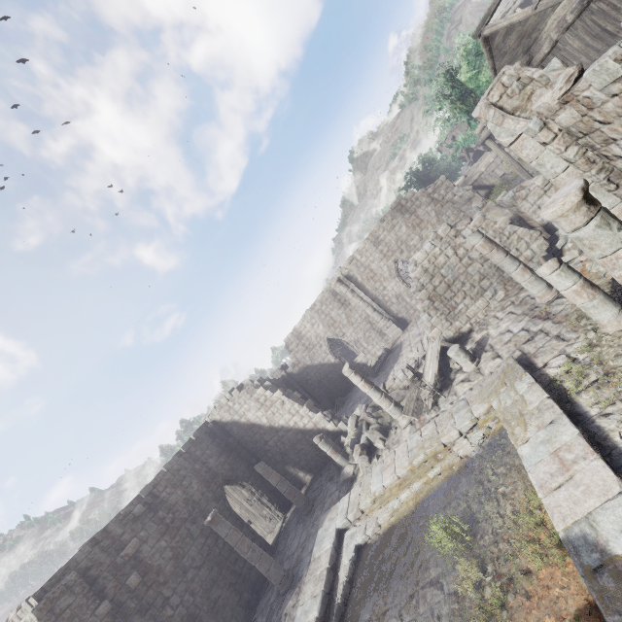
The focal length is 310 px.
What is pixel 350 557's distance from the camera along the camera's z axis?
10227 mm

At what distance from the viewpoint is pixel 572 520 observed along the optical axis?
16.0ft

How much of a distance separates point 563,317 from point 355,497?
29.9 feet

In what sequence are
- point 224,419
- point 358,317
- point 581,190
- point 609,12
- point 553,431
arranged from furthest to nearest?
point 358,317 > point 224,419 > point 609,12 > point 553,431 > point 581,190

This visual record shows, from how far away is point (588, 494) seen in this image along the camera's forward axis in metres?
4.92

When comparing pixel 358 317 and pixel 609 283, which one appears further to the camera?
pixel 358 317

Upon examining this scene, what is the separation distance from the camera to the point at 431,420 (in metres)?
11.3

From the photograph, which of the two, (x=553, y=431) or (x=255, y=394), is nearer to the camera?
(x=553, y=431)

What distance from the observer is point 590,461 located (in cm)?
524

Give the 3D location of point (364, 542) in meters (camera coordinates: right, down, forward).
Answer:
(1.75, 7.54, 10.12)

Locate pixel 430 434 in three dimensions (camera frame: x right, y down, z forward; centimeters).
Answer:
(387, 403, 1011)

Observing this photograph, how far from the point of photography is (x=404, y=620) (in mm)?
6910

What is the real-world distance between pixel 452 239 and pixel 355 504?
11211mm

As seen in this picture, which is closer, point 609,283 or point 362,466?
point 609,283

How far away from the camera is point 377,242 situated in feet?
76.8

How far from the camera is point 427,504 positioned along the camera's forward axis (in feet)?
29.0

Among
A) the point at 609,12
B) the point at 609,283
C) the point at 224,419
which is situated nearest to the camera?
the point at 609,283

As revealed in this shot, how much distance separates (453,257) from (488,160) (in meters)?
26.0

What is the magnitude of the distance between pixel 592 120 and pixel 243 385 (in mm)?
17488

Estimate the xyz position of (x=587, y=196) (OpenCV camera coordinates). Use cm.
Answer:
(355, -147, 399)

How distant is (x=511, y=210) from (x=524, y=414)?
9.61 metres

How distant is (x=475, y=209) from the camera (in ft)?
59.3

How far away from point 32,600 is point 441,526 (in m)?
12.6
